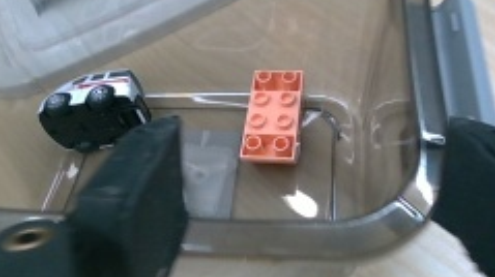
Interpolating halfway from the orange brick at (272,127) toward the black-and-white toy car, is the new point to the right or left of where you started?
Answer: Left.
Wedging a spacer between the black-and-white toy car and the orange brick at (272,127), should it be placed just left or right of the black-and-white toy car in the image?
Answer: Right.
